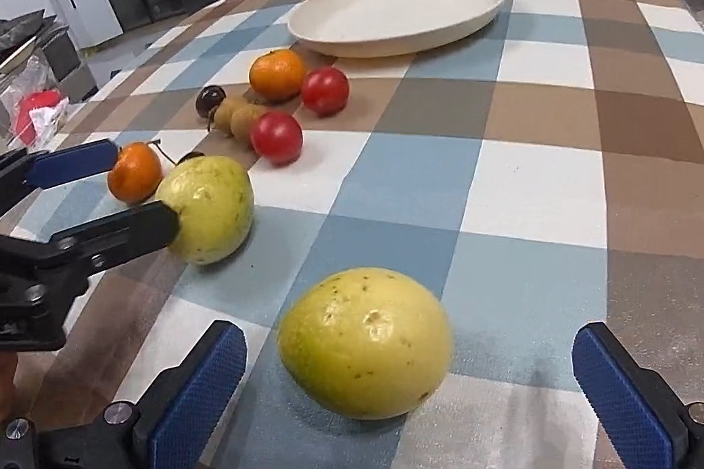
Query: Does the white plate at (409, 9) have to move farther from or closer to the camera to get to the red tomato at (326, 88)?
Result: closer
Query: Take the red tomato at (326, 88) as the reference point: in the frame, is the white plate at (409, 9) up or down from it?
Result: up
Query: Is the red tomato at (326, 88) too wide for fingers limited to a 0.053 meters opening? Reply YES or NO.
Result: NO.
